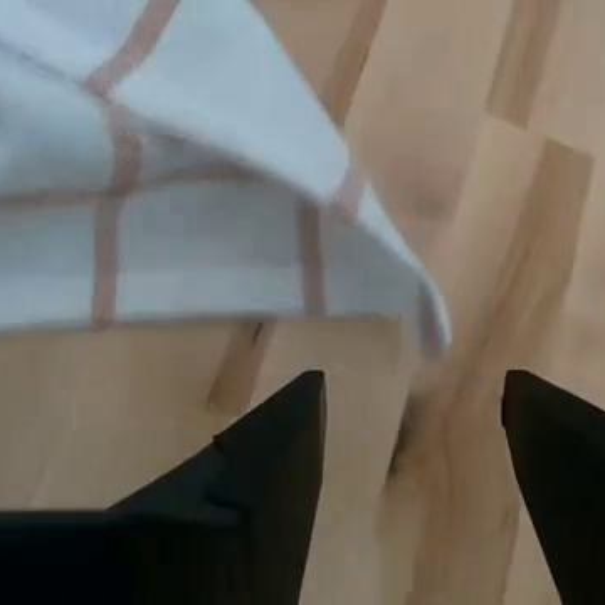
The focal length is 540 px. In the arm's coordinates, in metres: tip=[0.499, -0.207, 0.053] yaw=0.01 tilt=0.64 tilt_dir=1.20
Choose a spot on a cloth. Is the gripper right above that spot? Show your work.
Cloth: at (96, 173)
Where the gripper would land: (349, 407)
Error right in the image ≈ -0.072 m
Error up in the image ≈ 0.057 m
Image right, in the arm's axes = (cos(yaw), sin(yaw)) = (cos(0.01), sin(0.01)) = (1.000, 0.010)
Image up, in the arm's axes = (-sin(yaw), cos(yaw)) = (-0.010, 1.000)
Move = error right * image right + error up * image up = -0.072 * (1.000, 0.010) + 0.057 * (-0.010, 1.000) = (-0.073, 0.056) m
New position = tip + move = (0.499, -0.207) + (-0.073, 0.056) = (0.426, -0.151) m
Distance to move = sqrt((-0.073)^2 + 0.056^2) = 0.092 m
Lined up (within 0.02 m)? 0.092 >= 0.02, so no
